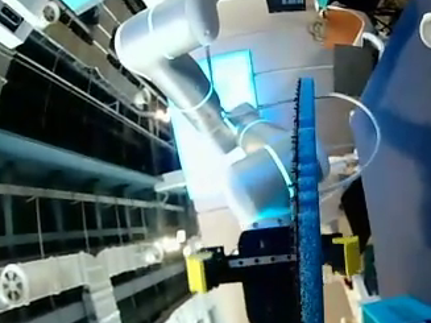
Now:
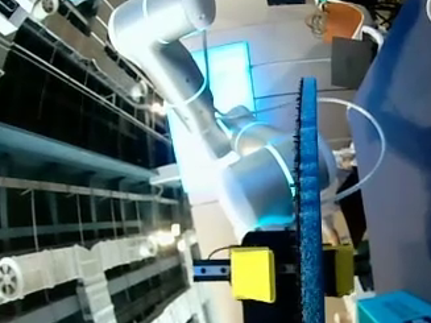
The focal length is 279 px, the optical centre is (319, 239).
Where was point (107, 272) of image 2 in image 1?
[113, 278]
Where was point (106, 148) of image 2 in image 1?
[110, 155]
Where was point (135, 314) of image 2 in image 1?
[141, 320]
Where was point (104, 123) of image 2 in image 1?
[108, 130]
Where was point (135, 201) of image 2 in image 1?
[140, 207]
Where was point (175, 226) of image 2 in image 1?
[181, 232]
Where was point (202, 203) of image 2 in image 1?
[208, 210]
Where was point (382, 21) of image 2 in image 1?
[383, 27]
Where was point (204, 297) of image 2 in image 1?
[211, 303]
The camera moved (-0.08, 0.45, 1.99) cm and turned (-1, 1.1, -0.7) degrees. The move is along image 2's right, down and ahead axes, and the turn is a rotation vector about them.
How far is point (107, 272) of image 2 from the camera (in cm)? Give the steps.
Match in image 1: (113, 278)
Lens distortion: too large to triangulate
Depth by eye ≈ 384.5 cm
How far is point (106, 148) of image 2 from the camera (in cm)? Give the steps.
Match in image 1: (110, 155)
Lens distortion: too large to triangulate
Depth by eye ≈ 397.3 cm
